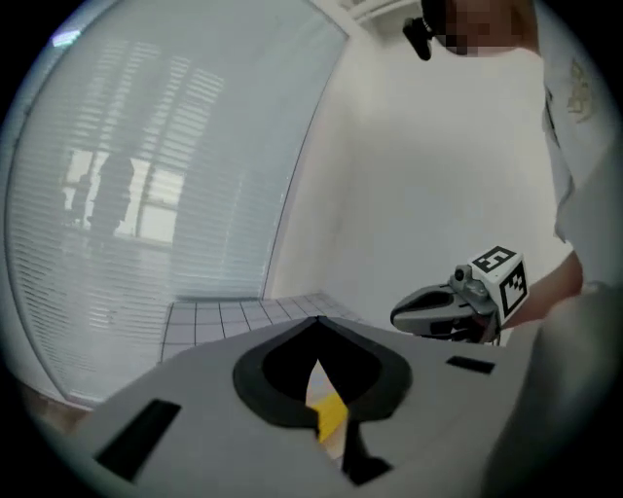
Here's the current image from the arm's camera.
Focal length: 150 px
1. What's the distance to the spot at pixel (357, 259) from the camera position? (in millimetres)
Close to 583 mm.
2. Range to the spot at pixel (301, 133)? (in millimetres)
Close to 448 mm.
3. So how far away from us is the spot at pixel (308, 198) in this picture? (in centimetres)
That's 53.0 cm.
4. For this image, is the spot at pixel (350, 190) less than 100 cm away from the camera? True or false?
True.
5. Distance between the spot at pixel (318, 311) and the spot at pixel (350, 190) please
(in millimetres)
I get 550 mm.
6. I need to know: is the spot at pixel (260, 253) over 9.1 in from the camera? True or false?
True.
